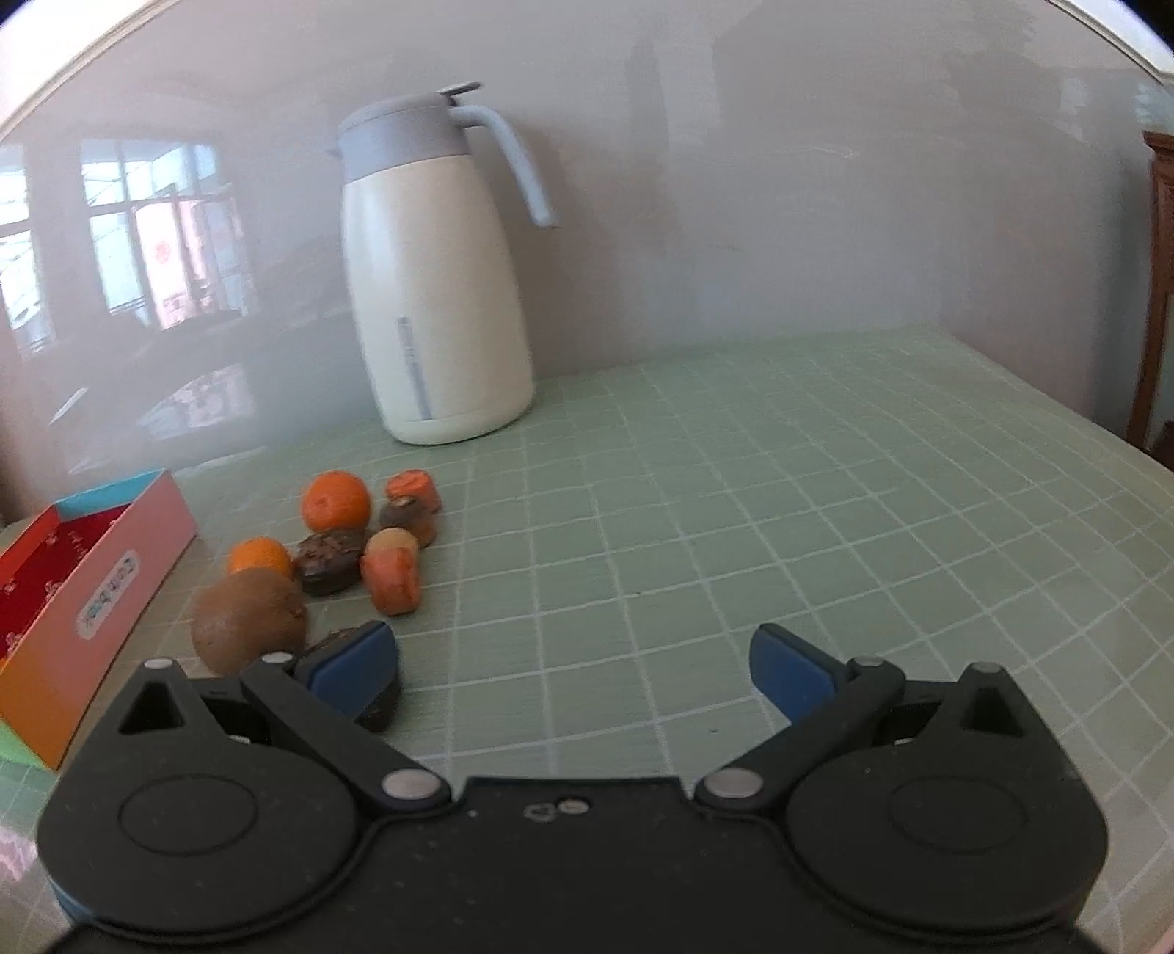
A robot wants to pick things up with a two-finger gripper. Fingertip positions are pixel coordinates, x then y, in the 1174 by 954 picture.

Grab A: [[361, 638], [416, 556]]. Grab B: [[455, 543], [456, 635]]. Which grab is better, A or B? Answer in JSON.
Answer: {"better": "A", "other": "misses"}

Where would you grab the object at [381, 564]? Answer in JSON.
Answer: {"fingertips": [[347, 609], [451, 585]]}

